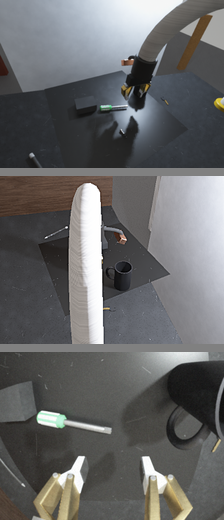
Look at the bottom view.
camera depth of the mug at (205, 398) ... 2.5 in
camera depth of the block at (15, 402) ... 5.5 in
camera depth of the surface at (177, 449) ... 7.3 in
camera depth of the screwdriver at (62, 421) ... 6.5 in
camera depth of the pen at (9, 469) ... 10.7 in
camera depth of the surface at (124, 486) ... 9.5 in
